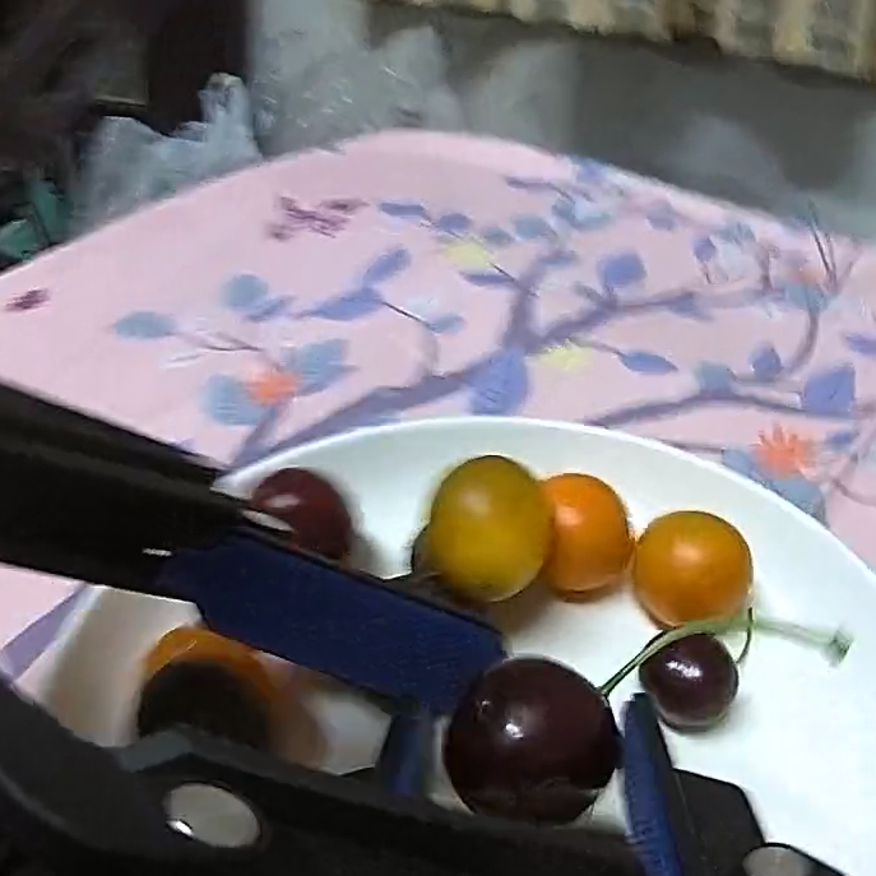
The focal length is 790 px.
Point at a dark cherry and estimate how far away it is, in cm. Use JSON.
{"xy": [689, 677], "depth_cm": 21.1}
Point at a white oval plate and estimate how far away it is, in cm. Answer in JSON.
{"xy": [852, 758], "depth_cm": 20.5}
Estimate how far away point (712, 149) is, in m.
0.924
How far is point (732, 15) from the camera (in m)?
0.663
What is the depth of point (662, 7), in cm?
68.6
